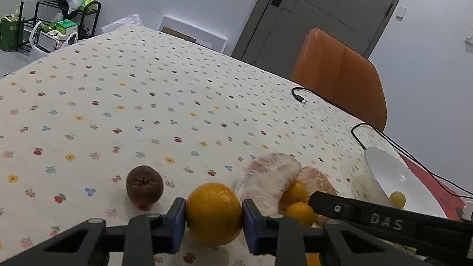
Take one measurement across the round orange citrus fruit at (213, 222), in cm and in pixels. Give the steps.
True size: about 3.5 cm
Opposite edges: (213, 182), (213, 246)
Size in pixels = 246 - 182 = 64 px
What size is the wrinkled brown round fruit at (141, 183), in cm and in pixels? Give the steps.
True size: about 2.6 cm
Opposite edges: (129, 172), (158, 200)
Size in pixels = sqrt((158 - 129)^2 + (200 - 172)^2) = 40 px
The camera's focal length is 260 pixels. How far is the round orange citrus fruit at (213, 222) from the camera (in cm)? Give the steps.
Depth = focal length * true size / size in pixels = 260 * 3.5 / 64 = 14.2 cm
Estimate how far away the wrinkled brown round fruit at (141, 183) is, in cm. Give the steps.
Depth = focal length * true size / size in pixels = 260 * 2.6 / 40 = 16.9 cm
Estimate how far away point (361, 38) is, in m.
1.516
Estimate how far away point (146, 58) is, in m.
0.362
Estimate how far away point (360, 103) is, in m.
0.771
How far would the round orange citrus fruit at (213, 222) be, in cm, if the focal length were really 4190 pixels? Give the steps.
Depth = focal length * true size / size in pixels = 4190 * 3.5 / 64 = 229.1 cm
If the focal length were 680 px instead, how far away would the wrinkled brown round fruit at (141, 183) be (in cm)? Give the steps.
Depth = focal length * true size / size in pixels = 680 * 2.6 / 40 = 44.2 cm
